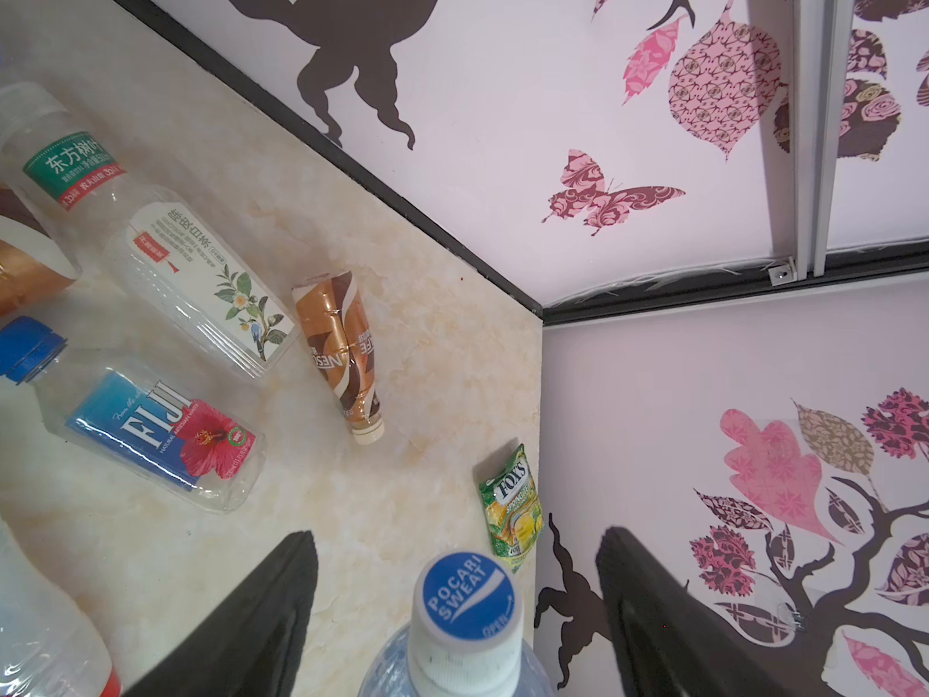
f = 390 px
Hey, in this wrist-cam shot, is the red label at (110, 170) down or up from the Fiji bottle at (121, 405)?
up
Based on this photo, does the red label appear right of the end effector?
no
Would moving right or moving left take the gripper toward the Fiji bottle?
left
